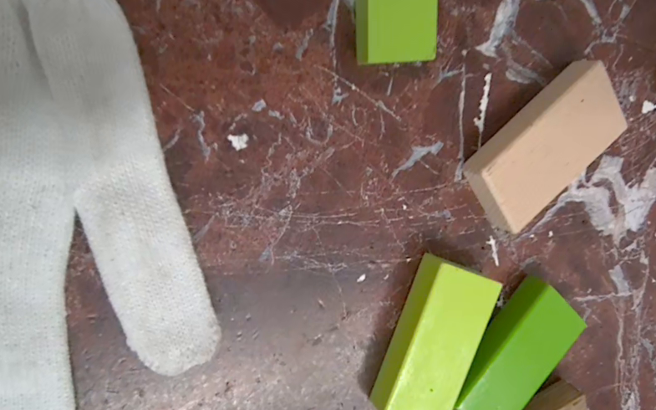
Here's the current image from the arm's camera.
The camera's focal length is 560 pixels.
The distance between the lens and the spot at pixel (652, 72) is 23.8 centimetres.
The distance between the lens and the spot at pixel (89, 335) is 18.1 centimetres.
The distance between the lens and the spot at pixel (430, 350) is 20.8 centimetres.
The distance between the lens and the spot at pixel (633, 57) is 23.4 centimetres.
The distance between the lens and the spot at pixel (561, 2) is 21.9 centimetres.
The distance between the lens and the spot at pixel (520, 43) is 21.6 centimetres.
